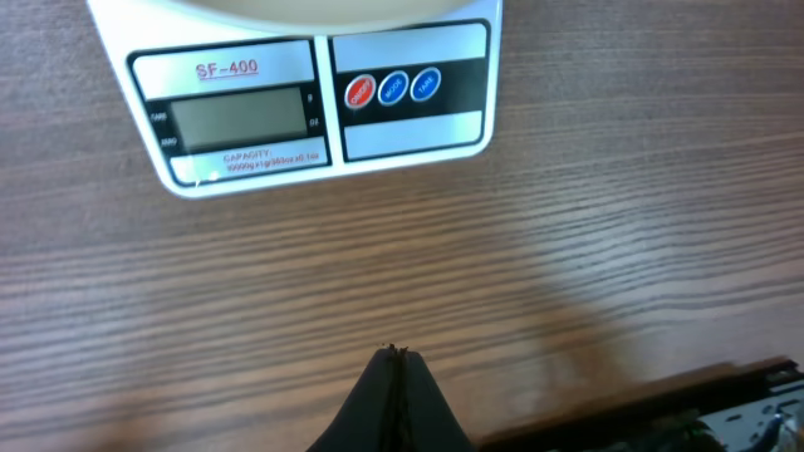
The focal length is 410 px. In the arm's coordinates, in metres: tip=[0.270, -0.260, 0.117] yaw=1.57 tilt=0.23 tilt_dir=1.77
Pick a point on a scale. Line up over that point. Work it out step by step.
Scale: at (269, 111)
Spot straight below the gripper: (345, 194)
Offset right in the image ≈ -0.031 m
Offset up in the image ≈ 0.046 m
Image right, in the arm's axes = (cos(yaw), sin(yaw)) = (cos(1.57), sin(1.57)) = (0.001, 1.000)
Image up, in the arm's axes = (-sin(yaw), cos(yaw)) = (-1.000, 0.001)
Move = offset right · image right + offset up · image up = -0.031 · (0.001, 1.000) + 0.046 · (-1.000, 0.001) = (-0.046, -0.031) m
New position = tip + move = (0.270, -0.260) + (-0.046, -0.031) = (0.224, -0.291) m
Distance to move = √((-0.046)² + (-0.031)²) = 0.055 m
Lined up already (within 0.02 m)? 0.055 ≥ 0.02, so no
